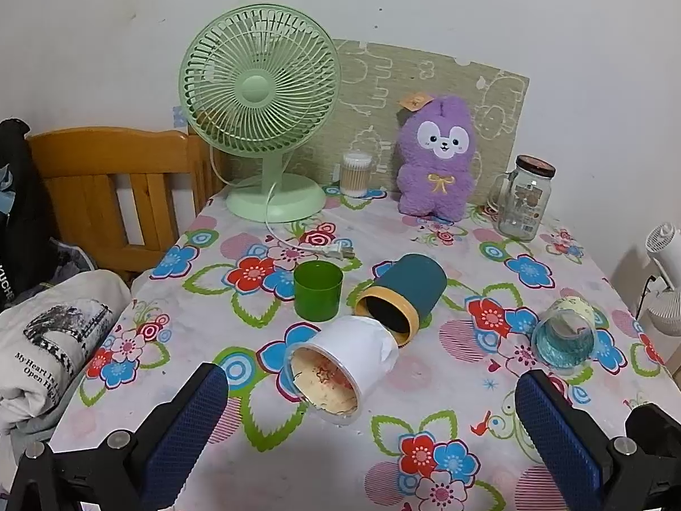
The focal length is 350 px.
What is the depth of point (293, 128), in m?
0.437
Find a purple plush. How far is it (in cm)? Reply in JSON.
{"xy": [436, 142], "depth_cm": 55.3}
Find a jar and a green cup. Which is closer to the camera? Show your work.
Jar: pixel (521, 213), depth ≈ 55.8 cm
Green cup: pixel (317, 279), depth ≈ 37.9 cm
Compare the depths: 37.9 < 55.8
Answer: green cup
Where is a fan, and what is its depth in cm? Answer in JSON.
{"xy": [260, 75], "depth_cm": 36.4}
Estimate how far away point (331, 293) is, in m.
0.352
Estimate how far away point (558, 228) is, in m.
0.669
